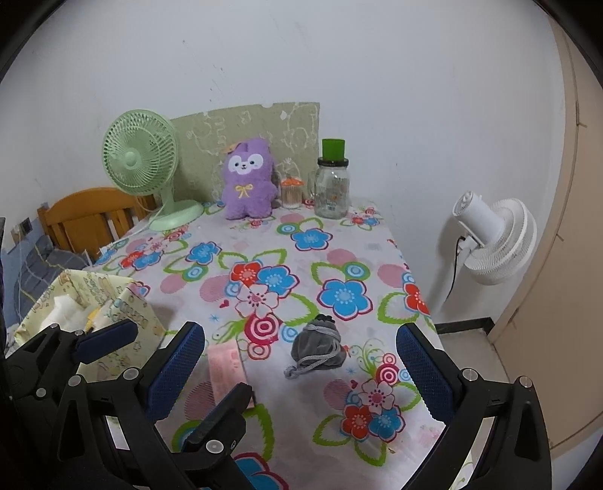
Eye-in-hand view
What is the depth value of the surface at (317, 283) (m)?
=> Roughly 0.360 m from the viewpoint.
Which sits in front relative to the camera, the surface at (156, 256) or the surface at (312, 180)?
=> That's the surface at (156, 256).
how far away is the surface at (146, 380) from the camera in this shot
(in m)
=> The depth is 0.062 m.
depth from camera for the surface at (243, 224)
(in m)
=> I'd say 0.539 m.
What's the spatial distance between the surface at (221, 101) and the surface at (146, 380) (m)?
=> Around 0.681 m.
